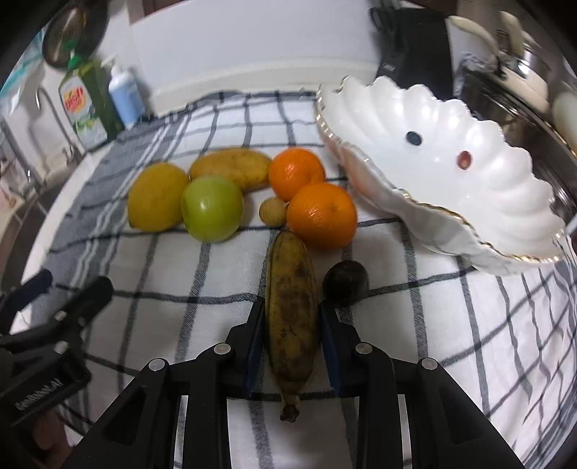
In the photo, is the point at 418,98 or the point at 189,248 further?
the point at 418,98

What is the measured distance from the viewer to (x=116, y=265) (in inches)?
6.24

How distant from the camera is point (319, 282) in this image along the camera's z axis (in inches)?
5.73

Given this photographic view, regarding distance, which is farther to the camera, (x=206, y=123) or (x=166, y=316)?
(x=206, y=123)

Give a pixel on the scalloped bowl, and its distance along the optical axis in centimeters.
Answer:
(451, 173), 20.3 centimeters

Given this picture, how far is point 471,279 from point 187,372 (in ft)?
0.656

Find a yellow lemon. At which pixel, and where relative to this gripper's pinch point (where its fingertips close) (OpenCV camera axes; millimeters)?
(157, 197), offset (-102, -75, 13)

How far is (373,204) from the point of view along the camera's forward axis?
0.474 ft

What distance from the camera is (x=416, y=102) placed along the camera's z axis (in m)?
0.223

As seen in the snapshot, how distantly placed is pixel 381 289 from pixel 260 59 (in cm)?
47.2

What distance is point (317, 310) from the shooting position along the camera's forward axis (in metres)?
0.110

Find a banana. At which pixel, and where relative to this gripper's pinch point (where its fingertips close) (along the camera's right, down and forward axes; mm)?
[291,318], offset (-1, -4, -28)

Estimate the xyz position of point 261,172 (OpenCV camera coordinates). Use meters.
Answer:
(-0.024, -0.062, 0.174)

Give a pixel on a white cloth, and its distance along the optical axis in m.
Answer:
(433, 343), 0.117 m

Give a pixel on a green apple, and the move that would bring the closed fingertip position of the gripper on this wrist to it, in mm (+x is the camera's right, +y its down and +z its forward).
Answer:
(212, 208), offset (-53, -62, 8)

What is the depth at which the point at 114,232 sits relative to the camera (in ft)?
0.589

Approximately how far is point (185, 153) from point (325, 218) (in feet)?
0.713

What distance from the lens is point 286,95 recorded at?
321mm

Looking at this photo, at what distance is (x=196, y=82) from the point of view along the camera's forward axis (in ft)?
1.115

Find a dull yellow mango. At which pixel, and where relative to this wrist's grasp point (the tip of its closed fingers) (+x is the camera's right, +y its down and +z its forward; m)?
(233, 169), offset (-0.048, -0.101, 0.039)

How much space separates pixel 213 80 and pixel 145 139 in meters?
0.193

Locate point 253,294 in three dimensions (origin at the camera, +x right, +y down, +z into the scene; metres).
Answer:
(-0.025, 0.030, 0.143)

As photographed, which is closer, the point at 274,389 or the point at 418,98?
the point at 274,389
